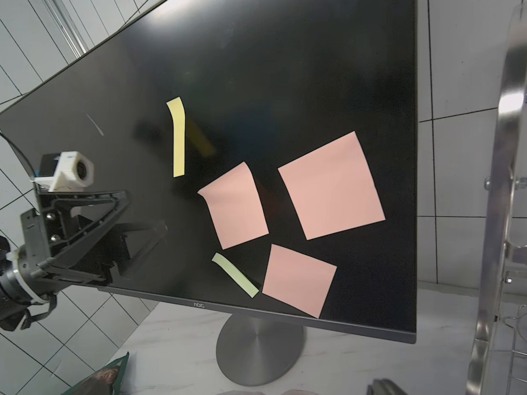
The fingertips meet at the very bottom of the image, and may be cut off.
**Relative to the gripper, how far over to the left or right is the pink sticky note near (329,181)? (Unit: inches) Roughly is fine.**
right by 3

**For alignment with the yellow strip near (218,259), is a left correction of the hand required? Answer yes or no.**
yes

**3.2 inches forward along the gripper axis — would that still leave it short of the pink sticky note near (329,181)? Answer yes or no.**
yes

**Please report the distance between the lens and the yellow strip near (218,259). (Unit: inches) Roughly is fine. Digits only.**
15

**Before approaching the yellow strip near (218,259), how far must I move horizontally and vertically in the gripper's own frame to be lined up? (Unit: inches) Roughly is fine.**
left by 1, down by 4

